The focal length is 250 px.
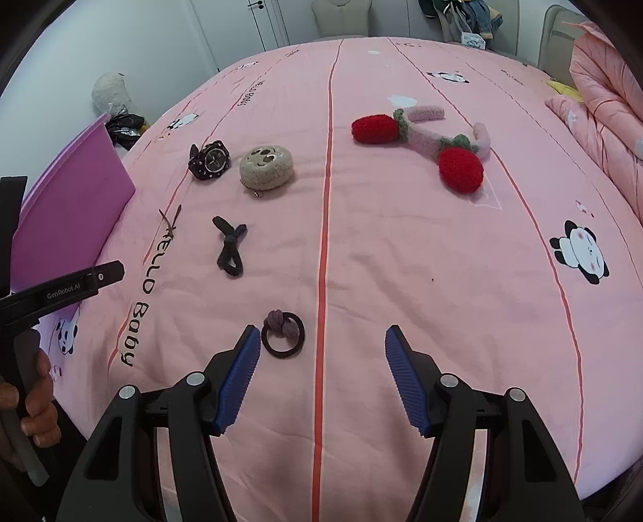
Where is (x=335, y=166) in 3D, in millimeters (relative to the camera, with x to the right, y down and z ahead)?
(16, -137, 293)

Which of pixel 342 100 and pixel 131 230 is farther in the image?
pixel 342 100

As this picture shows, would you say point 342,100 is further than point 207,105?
No

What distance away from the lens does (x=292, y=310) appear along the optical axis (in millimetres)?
207

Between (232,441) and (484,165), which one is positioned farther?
(484,165)

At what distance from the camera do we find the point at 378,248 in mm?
223

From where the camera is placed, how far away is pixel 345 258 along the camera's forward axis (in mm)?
225

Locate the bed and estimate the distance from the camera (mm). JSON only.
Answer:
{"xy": [402, 249], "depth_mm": 218}

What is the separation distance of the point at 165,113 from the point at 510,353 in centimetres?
111.8

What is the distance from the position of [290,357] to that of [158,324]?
15.8 centimetres

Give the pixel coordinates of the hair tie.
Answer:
[282, 335]

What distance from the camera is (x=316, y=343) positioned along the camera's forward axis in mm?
189

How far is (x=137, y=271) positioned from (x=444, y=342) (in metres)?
0.365

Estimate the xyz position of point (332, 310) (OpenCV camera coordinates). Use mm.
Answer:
(8, 30, 202)

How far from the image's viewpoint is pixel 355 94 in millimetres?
419

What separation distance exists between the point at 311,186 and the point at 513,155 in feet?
1.063

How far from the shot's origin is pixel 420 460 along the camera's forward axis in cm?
12.8

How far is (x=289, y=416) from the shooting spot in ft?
0.533

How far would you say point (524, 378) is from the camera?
13.8 cm
